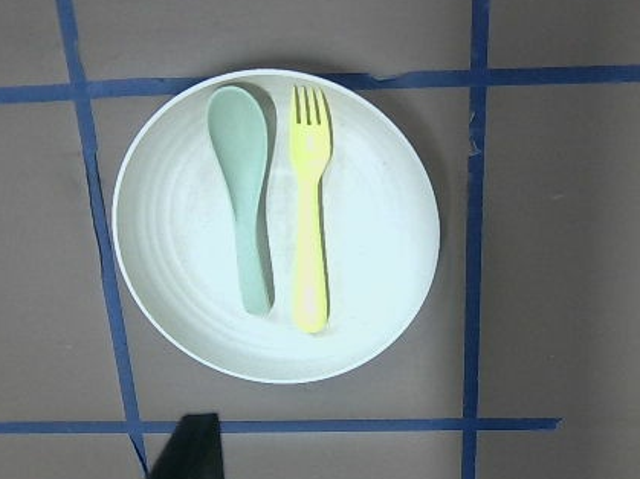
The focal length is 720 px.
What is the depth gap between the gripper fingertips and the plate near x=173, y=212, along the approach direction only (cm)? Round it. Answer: ~30cm
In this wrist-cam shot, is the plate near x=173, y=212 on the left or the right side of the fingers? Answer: Left
